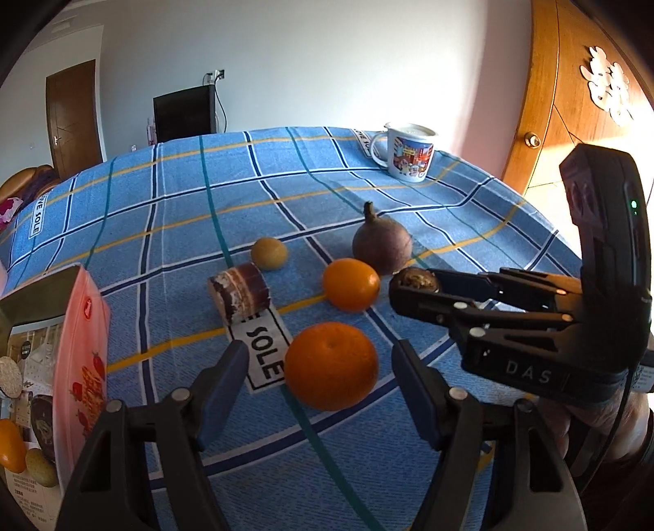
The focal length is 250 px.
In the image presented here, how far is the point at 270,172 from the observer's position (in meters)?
0.344

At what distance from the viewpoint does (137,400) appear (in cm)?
10.2

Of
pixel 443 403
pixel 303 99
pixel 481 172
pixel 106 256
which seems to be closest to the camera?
pixel 443 403

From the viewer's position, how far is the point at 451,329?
110mm

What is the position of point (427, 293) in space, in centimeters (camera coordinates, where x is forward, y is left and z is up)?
(13.2, -6.1, -0.8)

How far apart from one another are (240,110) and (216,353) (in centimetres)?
161.6

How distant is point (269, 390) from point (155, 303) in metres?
0.108

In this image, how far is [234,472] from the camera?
3.40 inches

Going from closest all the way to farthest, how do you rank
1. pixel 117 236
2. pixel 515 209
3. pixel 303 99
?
pixel 117 236 < pixel 515 209 < pixel 303 99

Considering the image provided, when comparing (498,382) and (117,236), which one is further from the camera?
(117,236)

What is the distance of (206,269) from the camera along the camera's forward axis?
188 millimetres

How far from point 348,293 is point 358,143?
1.290 feet

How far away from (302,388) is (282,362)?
35 mm

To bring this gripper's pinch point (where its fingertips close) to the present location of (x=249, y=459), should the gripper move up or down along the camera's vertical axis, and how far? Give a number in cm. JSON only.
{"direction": "down", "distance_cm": 5.1}

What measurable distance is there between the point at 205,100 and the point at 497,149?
61.17 inches

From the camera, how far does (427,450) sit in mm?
102

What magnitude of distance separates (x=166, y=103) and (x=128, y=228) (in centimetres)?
181.9

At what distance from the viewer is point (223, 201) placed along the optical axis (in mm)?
276

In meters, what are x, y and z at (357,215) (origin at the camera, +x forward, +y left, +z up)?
(0.274, -0.043, 0.072)

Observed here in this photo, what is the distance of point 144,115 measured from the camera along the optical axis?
5.427 ft

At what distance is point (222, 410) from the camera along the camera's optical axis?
78 millimetres

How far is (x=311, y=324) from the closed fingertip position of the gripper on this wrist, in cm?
3.2

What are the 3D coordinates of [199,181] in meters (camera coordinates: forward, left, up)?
(0.301, 0.168, 0.136)

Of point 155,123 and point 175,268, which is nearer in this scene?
point 175,268

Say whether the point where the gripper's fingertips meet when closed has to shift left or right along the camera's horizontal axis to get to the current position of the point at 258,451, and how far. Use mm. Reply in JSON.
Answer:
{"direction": "left", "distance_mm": 30}

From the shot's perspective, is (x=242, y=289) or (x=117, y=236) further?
(x=117, y=236)

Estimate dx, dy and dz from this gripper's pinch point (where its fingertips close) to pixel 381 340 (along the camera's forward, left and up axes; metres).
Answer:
(0.026, -0.040, -0.005)
